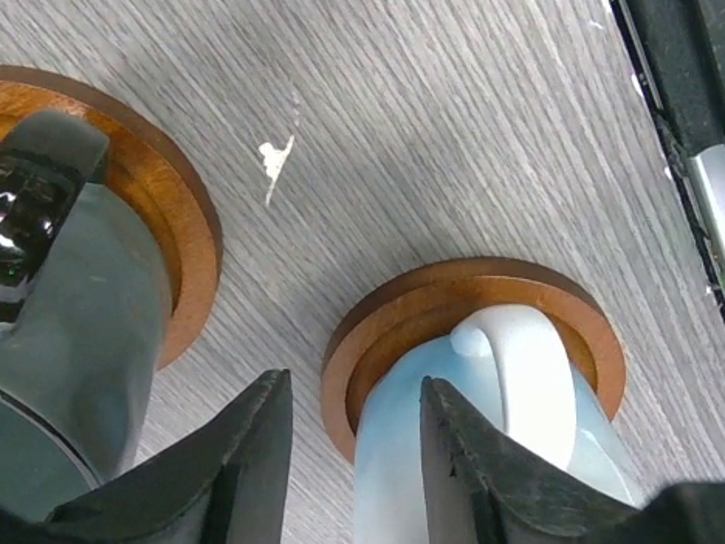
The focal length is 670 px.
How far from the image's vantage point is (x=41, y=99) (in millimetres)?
176

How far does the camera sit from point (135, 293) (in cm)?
17.2

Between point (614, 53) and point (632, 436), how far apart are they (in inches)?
6.22

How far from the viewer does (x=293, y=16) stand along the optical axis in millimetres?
176

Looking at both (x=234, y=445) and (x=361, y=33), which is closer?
(x=234, y=445)

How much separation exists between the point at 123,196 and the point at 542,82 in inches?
4.82

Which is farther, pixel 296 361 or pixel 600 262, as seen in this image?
pixel 296 361

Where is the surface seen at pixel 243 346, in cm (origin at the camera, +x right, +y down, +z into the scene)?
(-4.2, 2.7, 23.8)

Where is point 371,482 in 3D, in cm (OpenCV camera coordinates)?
(0.3, 6.3, 19.8)

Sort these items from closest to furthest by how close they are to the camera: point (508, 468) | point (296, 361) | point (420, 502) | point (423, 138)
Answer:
point (508, 468)
point (420, 502)
point (423, 138)
point (296, 361)

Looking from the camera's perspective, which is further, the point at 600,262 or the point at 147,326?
the point at 600,262

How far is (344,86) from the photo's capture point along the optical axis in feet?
0.61

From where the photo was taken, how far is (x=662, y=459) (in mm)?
277

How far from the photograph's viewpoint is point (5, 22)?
17.5cm

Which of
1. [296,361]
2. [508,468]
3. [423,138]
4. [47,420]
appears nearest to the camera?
[508,468]

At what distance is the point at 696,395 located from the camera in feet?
0.84

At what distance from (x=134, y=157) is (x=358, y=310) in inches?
3.37

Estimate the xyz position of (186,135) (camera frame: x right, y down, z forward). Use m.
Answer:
(-0.050, -0.039, 0.194)

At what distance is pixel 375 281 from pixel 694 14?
117mm

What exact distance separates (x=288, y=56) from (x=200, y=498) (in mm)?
135

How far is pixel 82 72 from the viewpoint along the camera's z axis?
183 millimetres

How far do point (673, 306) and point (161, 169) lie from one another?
17.5 centimetres

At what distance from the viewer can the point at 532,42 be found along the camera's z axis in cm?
18.1
